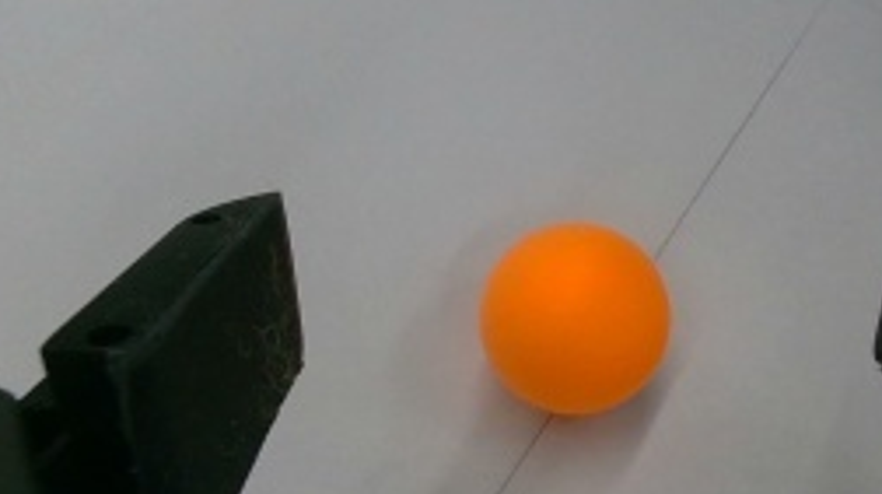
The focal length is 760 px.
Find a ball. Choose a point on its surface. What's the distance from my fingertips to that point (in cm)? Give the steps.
Where the fingertips would meet: pixel (575, 272), depth ≈ 10.8 cm
Ball: pixel (572, 313), depth ≈ 14.6 cm
Forward = object depth - fingertip depth = 14.6 - 10.8 = 3.8 cm
Right of the fingertips ≈ 0.1 cm
Down from the fingertips ≈ 0.6 cm
Distance = √(forward² + right² + down²) = √(3.8² + 0.1² + 0.6²) = 3.8 cm
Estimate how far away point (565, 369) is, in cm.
14.8
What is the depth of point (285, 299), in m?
0.100
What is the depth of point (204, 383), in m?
0.079
